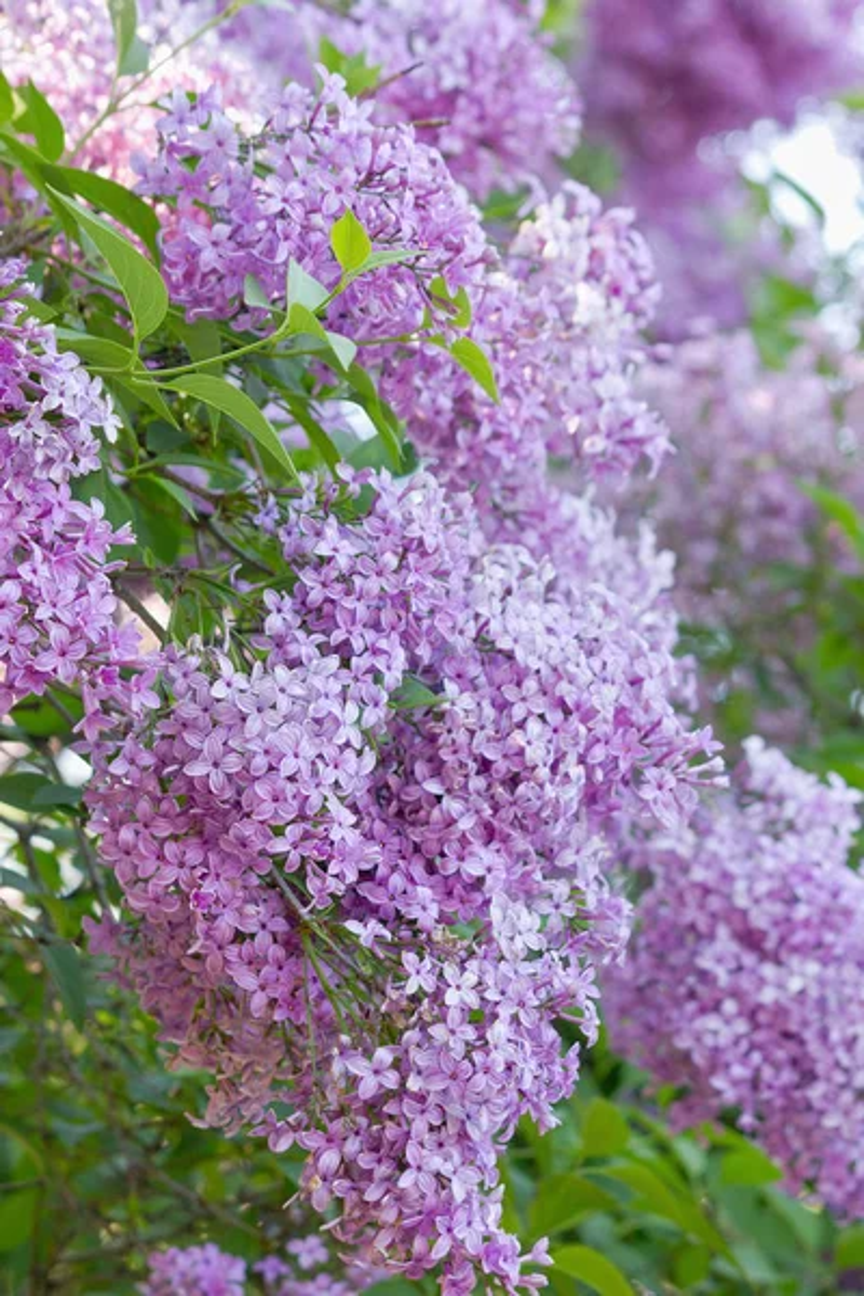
Q: I'm trying to figure out how much farther back the cluster of tiny flowers near (543, 366) is than the green leaf near (126, 268). Any idea?
A: around 16.1 cm
Q: Say which is more distant from the camera: the spot at pixel (484, 646) or the spot at pixel (778, 785).
A: the spot at pixel (778, 785)
Q: Is the spot at pixel (208, 327) less than 60 cm out from the lens?
A: no
Q: How far away does the spot at pixel (243, 184) sit from the point where this was shot?
A: around 81.6 cm
